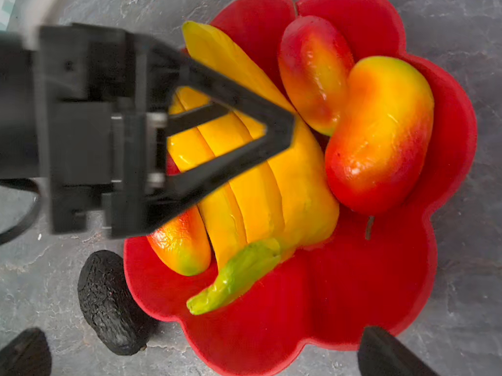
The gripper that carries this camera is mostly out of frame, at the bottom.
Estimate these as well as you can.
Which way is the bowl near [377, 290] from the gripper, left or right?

Right.

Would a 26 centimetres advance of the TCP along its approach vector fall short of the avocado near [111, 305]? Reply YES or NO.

NO.

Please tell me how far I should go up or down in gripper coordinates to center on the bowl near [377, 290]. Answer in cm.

Down 5.0 centimetres.

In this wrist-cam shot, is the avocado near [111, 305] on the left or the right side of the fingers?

Left.

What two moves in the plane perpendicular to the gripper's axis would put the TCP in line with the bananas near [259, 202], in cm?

Right 3.9 centimetres, then down 3.2 centimetres.

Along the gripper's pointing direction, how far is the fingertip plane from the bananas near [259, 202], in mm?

123 millimetres.

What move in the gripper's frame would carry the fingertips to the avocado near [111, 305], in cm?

Left 7.4 centimetres, then down 13.2 centimetres, then forward 13.3 centimetres.

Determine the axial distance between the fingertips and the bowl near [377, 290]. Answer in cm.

6.8 centimetres.

